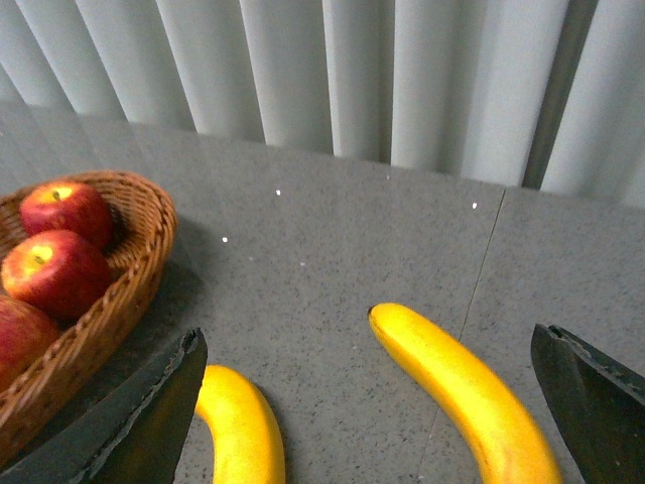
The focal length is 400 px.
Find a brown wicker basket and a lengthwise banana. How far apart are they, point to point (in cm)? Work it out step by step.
Brown wicker basket: pixel (142, 207), depth: about 39.4 cm
Lengthwise banana: pixel (507, 443), depth: about 20.5 cm
Difference in the image plane: about 30.7 cm
Depth difference = 39.4 - 20.5 = 18.9 cm
Distance = sqrt(difference in the image plane^2 + depth difference^2) = sqrt(30.7^2 + 18.9^2) = 36.1 cm
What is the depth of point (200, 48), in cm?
53.7
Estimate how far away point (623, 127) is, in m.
0.387
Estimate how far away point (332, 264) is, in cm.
38.1
